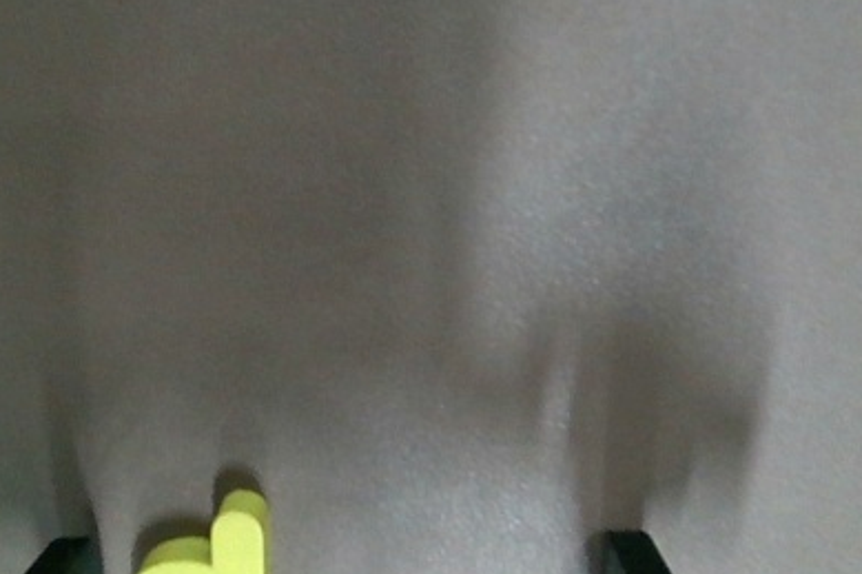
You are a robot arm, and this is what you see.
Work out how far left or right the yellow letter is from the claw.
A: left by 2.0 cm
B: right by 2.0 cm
A

